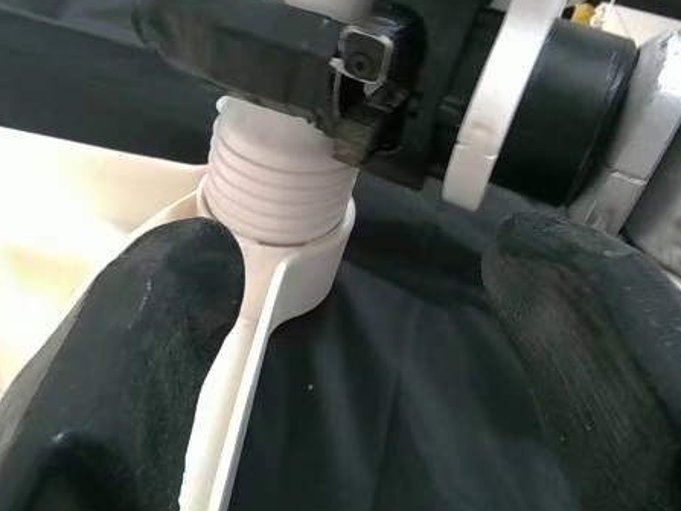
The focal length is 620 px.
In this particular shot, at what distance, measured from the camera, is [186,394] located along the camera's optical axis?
0.247 feet

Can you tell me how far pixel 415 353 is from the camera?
235 millimetres

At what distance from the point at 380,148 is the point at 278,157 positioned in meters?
0.047

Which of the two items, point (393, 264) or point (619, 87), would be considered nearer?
point (619, 87)

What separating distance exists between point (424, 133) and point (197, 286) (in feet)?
0.246

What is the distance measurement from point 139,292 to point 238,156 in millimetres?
120

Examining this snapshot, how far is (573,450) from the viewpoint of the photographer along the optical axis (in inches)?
2.96

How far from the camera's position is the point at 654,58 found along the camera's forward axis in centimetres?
12.9

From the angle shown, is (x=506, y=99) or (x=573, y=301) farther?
(x=506, y=99)

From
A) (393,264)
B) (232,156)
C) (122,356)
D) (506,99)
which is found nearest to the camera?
(122,356)

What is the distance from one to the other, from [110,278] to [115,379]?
0.018m

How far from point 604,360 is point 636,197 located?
0.077m

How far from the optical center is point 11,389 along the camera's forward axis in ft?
0.200

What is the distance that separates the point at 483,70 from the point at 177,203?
132 mm

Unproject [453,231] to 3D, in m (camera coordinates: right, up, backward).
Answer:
(0.052, 0.012, -0.288)

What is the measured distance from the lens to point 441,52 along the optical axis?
132 mm

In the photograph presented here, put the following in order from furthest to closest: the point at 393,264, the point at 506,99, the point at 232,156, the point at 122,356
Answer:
the point at 393,264, the point at 232,156, the point at 506,99, the point at 122,356

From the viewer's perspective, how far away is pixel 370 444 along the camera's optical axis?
0.204 metres

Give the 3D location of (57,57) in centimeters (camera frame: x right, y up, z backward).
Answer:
(-16.8, 11.7, -34.3)

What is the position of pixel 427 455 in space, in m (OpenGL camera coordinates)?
(0.028, -0.065, -0.206)

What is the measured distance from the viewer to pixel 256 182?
0.189m

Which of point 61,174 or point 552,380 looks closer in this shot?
point 552,380

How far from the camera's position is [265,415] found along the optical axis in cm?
20.2
